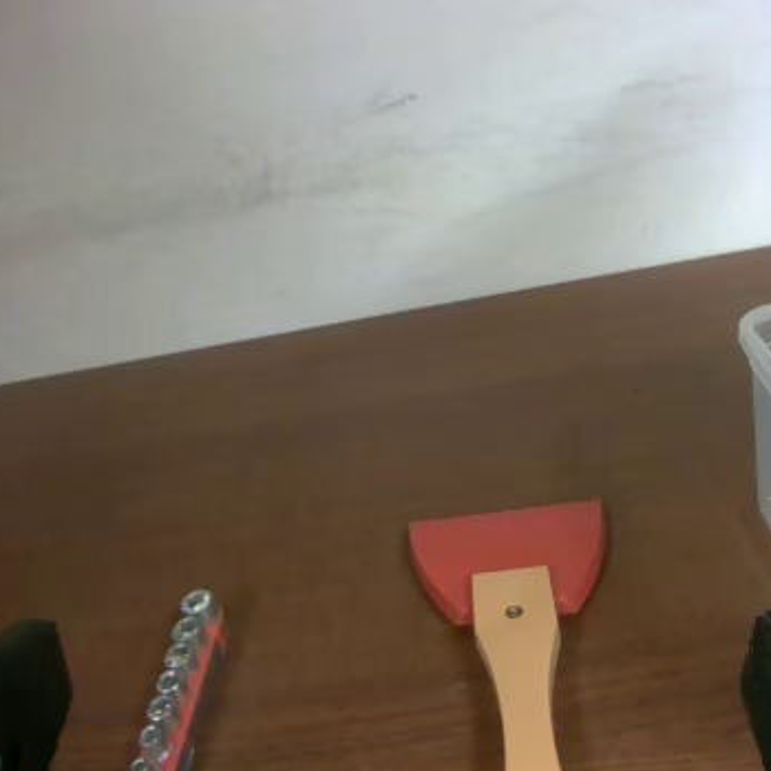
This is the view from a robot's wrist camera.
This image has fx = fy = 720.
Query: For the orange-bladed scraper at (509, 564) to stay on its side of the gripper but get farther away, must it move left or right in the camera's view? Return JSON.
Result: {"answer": "right"}
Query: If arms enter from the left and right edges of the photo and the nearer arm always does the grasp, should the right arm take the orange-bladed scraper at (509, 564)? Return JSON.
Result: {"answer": "yes"}
